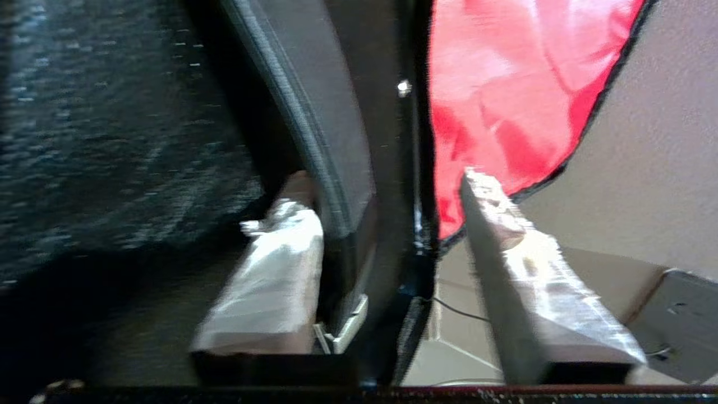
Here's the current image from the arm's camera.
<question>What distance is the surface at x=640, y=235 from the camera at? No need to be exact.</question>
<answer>14 inches</answer>
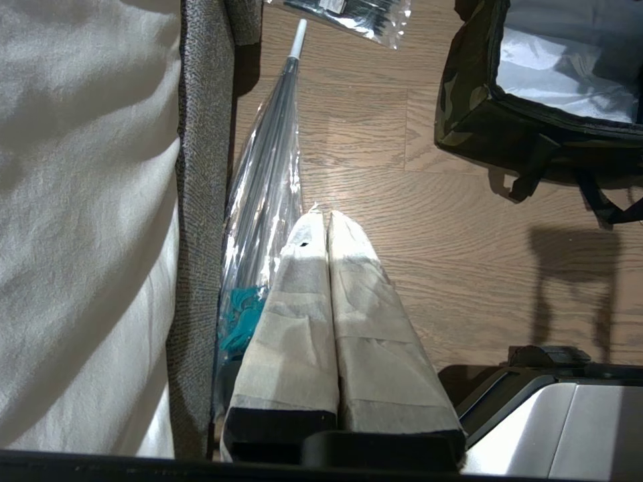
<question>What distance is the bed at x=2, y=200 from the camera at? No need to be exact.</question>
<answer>6 inches</answer>
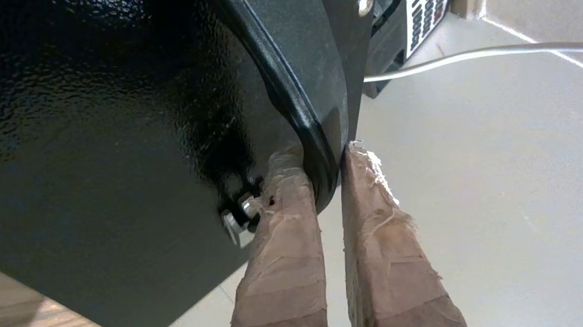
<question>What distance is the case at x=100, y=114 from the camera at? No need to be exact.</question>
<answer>4 inches</answer>
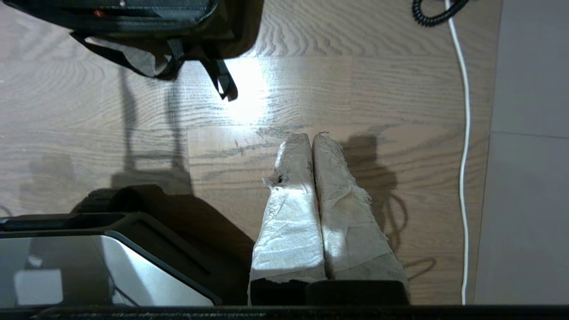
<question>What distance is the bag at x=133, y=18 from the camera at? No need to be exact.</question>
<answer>15 inches</answer>
